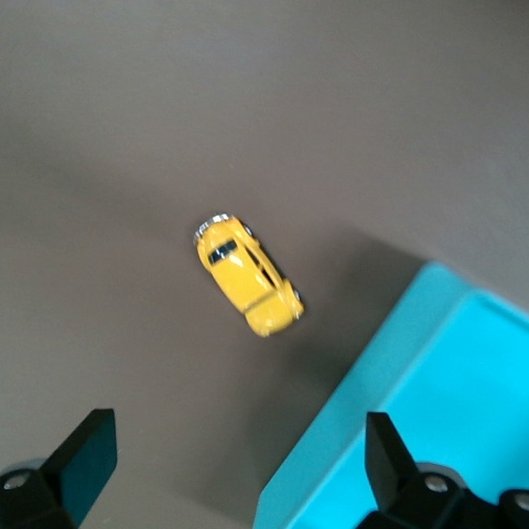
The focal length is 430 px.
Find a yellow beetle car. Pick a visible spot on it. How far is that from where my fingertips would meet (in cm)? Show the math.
Where the fingertips would meet: at (244, 421), depth ~ 16.4 cm
Yellow beetle car: at (266, 298), depth ~ 34.2 cm
Forward = object depth - fingertip depth = 34.2 - 16.4 = 17.8 cm
Right of the fingertips ~ 0.6 cm
Down from the fingertips ~ -3.4 cm
Total distance = sqrt(forward**2 + right**2 + down**2) = sqrt(17.8**2 + 0.6**2 + (-3.4)**2) = 18.1 cm
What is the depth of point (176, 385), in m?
0.392
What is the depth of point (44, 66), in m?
0.320
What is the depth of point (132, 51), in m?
0.315
